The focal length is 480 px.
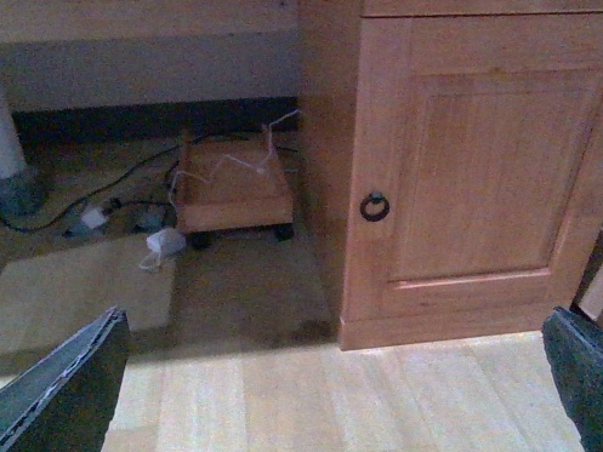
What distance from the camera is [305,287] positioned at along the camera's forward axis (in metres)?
0.950

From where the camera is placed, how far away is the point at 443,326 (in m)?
0.828

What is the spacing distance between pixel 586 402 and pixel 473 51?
21.65 inches

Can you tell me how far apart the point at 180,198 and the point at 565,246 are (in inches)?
31.18

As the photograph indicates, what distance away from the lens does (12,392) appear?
0.073 metres

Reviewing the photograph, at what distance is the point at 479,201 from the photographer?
2.268 ft

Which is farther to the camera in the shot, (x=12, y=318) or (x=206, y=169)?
(x=206, y=169)

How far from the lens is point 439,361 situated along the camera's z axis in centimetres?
79.2

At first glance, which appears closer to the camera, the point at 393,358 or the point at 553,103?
the point at 553,103

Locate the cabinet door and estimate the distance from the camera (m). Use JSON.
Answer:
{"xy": [499, 165], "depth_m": 0.663}

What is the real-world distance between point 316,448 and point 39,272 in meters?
0.702

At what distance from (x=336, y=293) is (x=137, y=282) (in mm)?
423

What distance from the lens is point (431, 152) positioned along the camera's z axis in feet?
2.089

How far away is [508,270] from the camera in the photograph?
77.6cm

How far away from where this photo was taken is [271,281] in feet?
3.177

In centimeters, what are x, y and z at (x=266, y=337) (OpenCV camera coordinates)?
(-6.1, 19.4, 84.5)

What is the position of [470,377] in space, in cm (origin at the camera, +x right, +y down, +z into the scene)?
(26.5, 23.9, 76.5)

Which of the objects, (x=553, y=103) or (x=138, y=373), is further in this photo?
(x=138, y=373)
